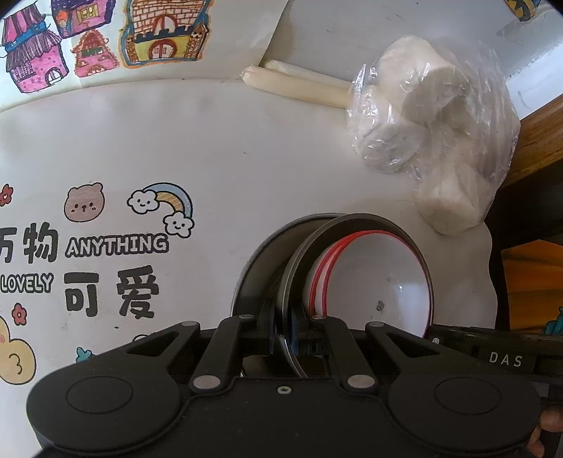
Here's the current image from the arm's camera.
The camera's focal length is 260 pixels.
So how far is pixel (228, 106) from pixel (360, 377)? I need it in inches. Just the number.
9.8
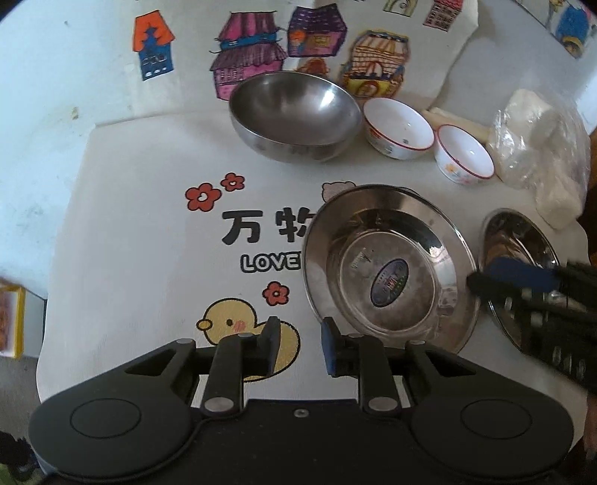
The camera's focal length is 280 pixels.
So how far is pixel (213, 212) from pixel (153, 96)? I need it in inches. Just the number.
6.8
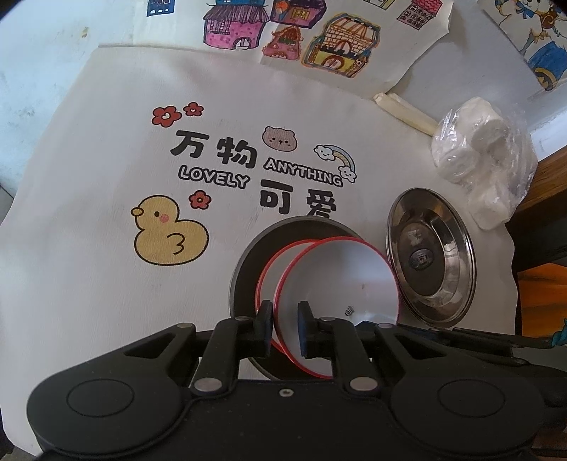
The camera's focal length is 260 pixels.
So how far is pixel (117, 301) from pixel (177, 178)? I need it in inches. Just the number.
4.8
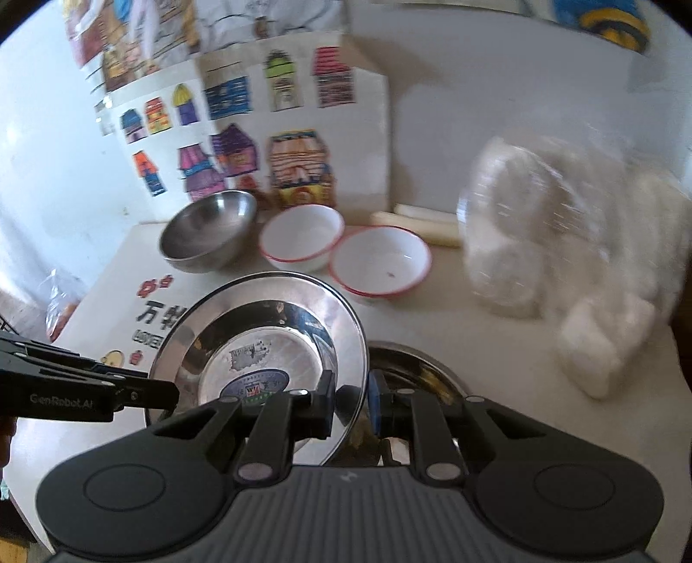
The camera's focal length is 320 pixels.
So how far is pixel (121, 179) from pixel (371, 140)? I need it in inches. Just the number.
16.0
